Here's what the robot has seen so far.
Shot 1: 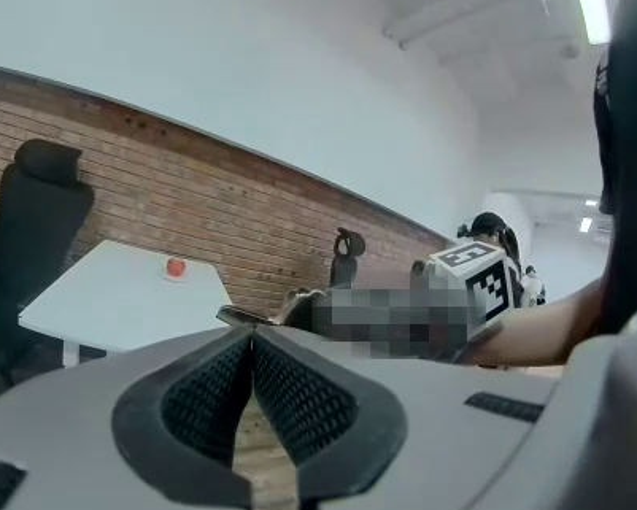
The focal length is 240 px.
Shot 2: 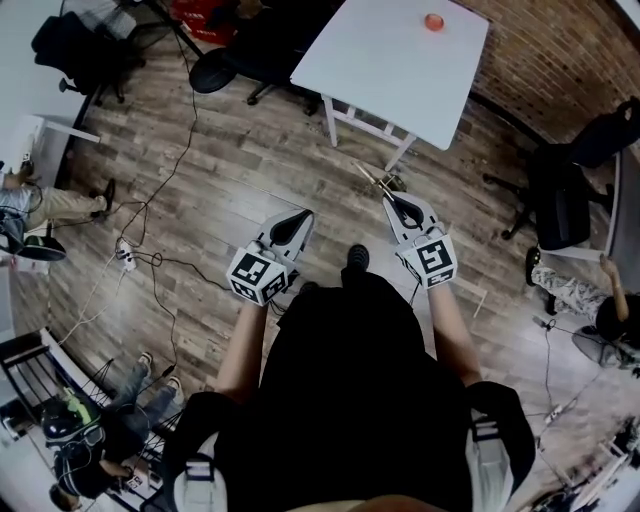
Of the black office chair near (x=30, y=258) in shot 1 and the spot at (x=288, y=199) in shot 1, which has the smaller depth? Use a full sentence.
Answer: Of the black office chair near (x=30, y=258) in shot 1 and the spot at (x=288, y=199) in shot 1, nearest the camera position is the black office chair near (x=30, y=258) in shot 1.
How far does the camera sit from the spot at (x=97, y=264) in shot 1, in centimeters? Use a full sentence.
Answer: The camera is separated from the spot at (x=97, y=264) in shot 1 by 66.9 centimeters.
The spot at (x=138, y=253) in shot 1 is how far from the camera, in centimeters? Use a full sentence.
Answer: The camera sees the spot at (x=138, y=253) in shot 1 at a depth of 95.8 centimeters.
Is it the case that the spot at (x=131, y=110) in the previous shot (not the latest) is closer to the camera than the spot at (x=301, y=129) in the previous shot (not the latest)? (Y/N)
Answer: Y.
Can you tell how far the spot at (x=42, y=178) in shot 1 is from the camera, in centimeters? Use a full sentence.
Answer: The distance between the camera and the spot at (x=42, y=178) in shot 1 comes out to 57.5 centimeters.
